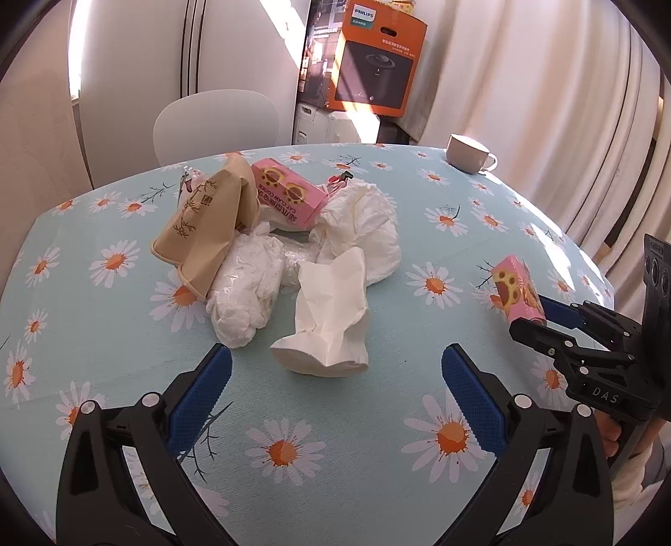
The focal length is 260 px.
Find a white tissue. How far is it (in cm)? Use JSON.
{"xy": [245, 287], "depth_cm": 13.7}
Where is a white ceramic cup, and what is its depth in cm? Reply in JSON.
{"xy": [464, 152], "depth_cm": 46.8}
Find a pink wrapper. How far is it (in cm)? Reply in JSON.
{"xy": [518, 294], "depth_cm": 16.2}
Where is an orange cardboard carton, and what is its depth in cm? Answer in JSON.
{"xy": [369, 80], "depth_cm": 84.2}
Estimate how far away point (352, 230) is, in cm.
18.7
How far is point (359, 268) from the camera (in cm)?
14.8
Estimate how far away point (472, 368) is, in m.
0.085
